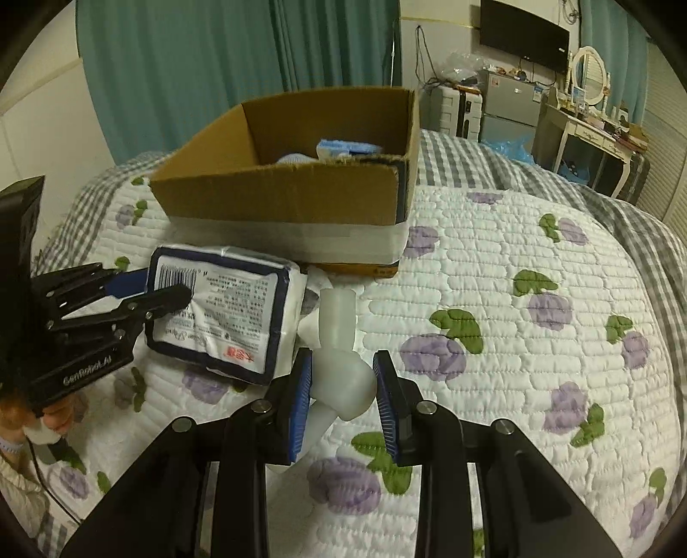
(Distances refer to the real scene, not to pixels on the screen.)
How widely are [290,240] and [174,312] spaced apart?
0.104m

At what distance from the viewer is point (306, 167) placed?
135 mm

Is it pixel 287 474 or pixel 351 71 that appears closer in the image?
pixel 287 474

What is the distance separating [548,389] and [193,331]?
25.5cm

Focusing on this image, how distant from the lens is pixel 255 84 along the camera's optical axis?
1.220m

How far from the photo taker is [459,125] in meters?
1.275

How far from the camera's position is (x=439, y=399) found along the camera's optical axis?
0.496 feet

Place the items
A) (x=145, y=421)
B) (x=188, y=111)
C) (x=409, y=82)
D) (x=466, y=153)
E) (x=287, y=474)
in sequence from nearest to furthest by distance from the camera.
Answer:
(x=287, y=474), (x=145, y=421), (x=466, y=153), (x=188, y=111), (x=409, y=82)

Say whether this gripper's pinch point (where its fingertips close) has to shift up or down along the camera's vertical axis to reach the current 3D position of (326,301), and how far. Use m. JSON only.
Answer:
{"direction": "up", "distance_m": 0.029}

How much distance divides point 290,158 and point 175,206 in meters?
0.151

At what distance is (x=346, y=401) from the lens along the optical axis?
11.0cm

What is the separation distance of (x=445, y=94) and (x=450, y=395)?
1.621 meters

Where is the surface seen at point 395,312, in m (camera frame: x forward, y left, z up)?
(0.199, -0.039, -0.018)

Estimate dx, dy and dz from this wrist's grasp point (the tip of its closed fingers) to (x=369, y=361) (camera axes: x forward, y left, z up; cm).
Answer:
(5.0, -1.7, -1.5)

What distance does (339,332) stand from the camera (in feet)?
0.442

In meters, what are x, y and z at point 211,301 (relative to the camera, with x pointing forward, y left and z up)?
(0.169, 0.092, -0.009)

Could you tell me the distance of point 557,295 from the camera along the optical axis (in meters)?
0.173

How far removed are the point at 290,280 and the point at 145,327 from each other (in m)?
0.131

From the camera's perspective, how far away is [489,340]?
6.59 inches

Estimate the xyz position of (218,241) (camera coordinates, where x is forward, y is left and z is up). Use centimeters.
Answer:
(20.6, 10.6, 4.0)

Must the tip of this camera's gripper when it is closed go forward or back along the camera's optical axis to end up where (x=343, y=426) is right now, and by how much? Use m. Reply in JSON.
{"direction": "forward", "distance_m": 0.024}

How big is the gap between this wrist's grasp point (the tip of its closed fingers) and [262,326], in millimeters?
66

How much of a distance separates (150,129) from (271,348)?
43.44 inches

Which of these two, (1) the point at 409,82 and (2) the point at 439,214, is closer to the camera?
(2) the point at 439,214

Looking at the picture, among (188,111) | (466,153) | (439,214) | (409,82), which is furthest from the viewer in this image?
(409,82)

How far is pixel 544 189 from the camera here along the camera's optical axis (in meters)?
0.269

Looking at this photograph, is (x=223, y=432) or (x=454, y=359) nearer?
(x=223, y=432)
